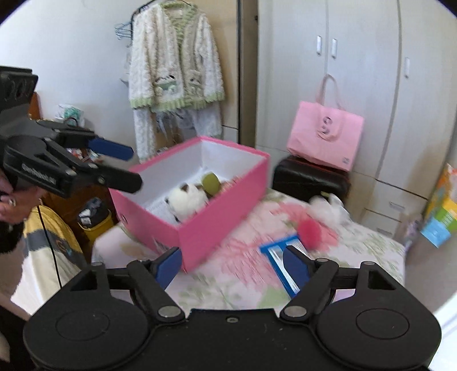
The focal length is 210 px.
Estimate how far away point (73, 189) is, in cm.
12.2
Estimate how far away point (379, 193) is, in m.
0.923
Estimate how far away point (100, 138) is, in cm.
20.2
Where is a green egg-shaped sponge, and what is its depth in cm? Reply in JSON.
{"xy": [210, 182], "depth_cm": 47.7}
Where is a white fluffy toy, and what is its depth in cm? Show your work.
Location: (186, 200)
Endpoints: (170, 210), (202, 189)
Size in pixels = sqrt((202 - 170)^2 + (210 - 189)^2) = 38 px
Actual size: about 7.7 cm
Depth = focal length * actual size / size in pixels = 210 * 7.7 / 38 = 42.6 cm
